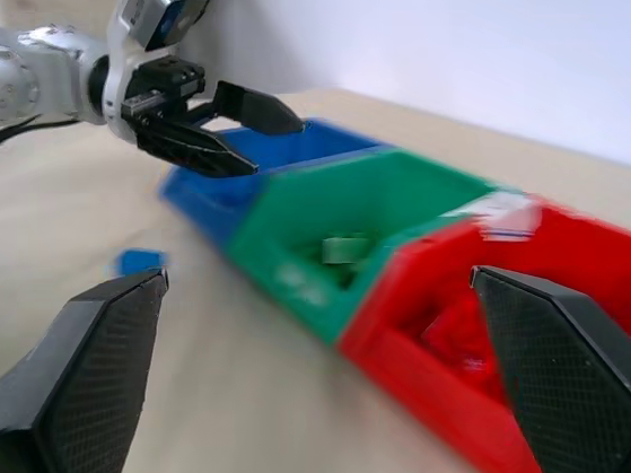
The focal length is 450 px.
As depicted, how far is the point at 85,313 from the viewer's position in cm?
7.0

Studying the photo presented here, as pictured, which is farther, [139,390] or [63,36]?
[63,36]

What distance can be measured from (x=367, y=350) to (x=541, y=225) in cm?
16.1

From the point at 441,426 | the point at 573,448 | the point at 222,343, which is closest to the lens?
the point at 573,448

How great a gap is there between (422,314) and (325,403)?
75 mm

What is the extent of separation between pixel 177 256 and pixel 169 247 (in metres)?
0.017

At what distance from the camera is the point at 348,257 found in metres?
0.331

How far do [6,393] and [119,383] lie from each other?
19mm

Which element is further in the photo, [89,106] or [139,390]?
[89,106]

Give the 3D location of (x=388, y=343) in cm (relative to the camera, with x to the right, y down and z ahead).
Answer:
(3.8, 5.6, 23.4)

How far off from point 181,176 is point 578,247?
1.022 feet

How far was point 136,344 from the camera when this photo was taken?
81mm

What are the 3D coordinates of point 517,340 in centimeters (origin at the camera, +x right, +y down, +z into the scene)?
(3.8, 1.9, 8.4)

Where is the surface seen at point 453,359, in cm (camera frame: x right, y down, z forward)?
(7.0, 6.3, 22.8)

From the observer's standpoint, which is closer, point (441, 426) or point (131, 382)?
point (131, 382)

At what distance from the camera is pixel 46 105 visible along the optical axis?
0.310 m

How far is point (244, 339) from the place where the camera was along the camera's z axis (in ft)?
0.909

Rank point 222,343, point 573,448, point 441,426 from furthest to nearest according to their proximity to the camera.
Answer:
point 222,343 > point 441,426 > point 573,448

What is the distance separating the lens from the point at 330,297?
25.7cm

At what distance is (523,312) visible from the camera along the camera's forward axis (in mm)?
83

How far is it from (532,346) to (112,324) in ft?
0.236

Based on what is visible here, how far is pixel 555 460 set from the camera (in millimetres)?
72

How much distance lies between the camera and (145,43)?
283 mm
